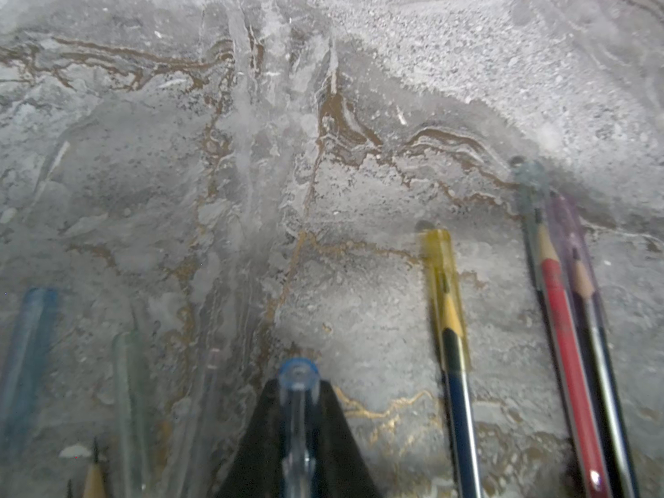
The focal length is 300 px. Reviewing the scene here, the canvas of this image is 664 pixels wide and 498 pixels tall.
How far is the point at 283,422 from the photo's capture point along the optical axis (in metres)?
0.092

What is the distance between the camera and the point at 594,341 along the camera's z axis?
123 mm

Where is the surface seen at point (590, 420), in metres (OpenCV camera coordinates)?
(0.090, 0.056, 0.121)

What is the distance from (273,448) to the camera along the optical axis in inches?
2.74

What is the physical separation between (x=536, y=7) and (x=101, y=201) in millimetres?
194

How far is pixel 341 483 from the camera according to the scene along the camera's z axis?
62 mm

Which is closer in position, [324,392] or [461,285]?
[324,392]

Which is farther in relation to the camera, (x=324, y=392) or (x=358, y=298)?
(x=358, y=298)

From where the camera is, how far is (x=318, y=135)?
11.3 cm

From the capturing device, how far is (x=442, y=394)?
11.4 centimetres

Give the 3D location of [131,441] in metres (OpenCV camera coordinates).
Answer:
(-0.063, 0.056, 0.092)

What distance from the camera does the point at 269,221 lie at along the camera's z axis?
0.349 feet

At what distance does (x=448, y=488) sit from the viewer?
0.368 feet

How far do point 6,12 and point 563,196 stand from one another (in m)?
0.222

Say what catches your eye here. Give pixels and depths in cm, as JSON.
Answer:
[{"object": "translucent blue plastic cap", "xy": [299, 374], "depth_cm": 10.1}]

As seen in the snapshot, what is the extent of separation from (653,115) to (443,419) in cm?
15.3

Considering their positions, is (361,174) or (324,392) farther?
(361,174)

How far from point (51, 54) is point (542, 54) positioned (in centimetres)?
19.6
